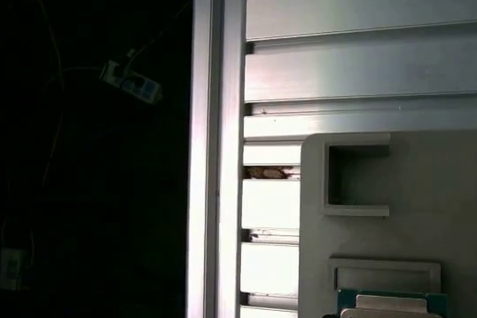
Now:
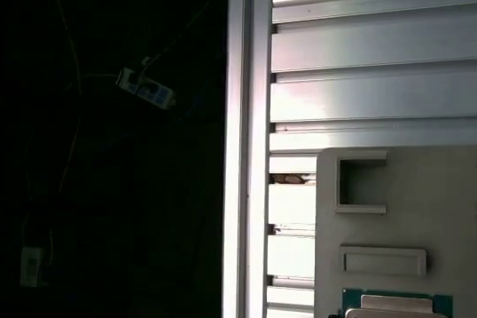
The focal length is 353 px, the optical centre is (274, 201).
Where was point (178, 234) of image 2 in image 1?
[165, 235]
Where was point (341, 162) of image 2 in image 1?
[331, 150]
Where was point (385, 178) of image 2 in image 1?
[387, 171]
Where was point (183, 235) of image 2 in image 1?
[171, 236]
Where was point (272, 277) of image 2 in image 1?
[248, 294]
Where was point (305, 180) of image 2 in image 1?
[287, 175]
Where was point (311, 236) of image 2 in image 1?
[294, 245]
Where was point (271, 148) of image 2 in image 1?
[246, 135]
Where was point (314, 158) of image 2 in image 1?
[298, 147]
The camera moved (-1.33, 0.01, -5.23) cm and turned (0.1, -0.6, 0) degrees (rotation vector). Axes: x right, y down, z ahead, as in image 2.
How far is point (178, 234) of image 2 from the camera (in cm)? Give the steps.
In image 1: (165, 235)
Lens distortion: small
Corrected for the turn = (165, 235) rotated by (-0.1, 0.6, 0) degrees = (169, 236)
Parallax in x = 169 − 178 = -9 px, too small to triangulate
Depth ≈ 109.8 cm
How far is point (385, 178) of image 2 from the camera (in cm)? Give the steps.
In image 1: (387, 171)
Lens distortion: small
Corrected for the turn = (387, 171) rotated by (-0.1, 0.6, 0) degrees = (391, 172)
Parallax in x = 391 − 385 = 6 px, too small to triangulate
Depth ≈ 24.7 cm
